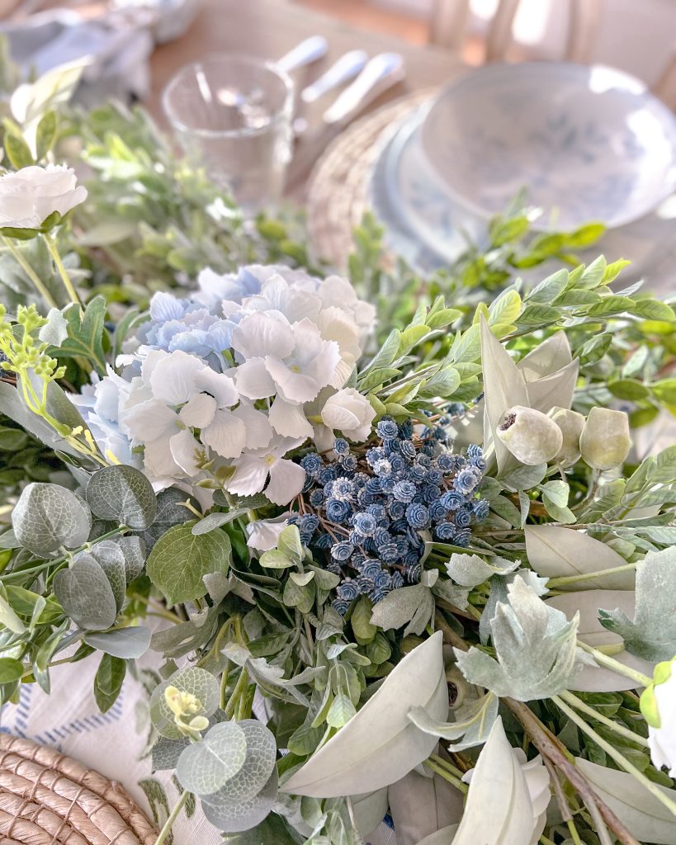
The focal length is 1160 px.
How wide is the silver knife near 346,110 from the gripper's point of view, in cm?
1.9 cm

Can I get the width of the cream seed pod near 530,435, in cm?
2.0 cm

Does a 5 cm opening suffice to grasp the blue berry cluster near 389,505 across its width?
No

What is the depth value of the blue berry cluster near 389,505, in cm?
47.6 cm

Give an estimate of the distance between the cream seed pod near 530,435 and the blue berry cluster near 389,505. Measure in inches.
2.5 in

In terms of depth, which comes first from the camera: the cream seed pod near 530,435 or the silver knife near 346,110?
The cream seed pod

